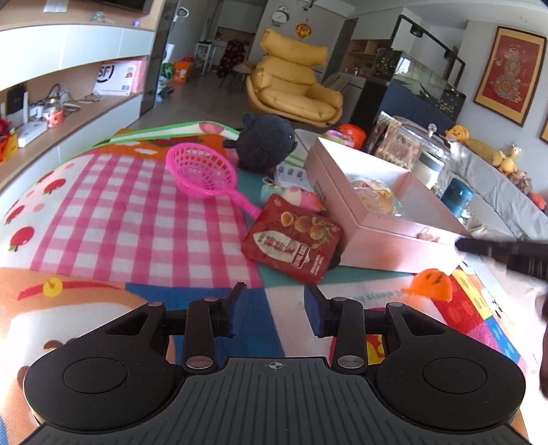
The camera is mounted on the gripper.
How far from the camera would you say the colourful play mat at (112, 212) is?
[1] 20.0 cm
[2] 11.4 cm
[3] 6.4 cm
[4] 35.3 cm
1
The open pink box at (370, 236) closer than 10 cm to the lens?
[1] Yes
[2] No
2
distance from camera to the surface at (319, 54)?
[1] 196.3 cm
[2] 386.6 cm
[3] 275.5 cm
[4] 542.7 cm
1
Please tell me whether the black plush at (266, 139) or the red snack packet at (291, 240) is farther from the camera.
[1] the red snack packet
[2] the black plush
2
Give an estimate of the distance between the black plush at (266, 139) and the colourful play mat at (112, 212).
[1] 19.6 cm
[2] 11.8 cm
1
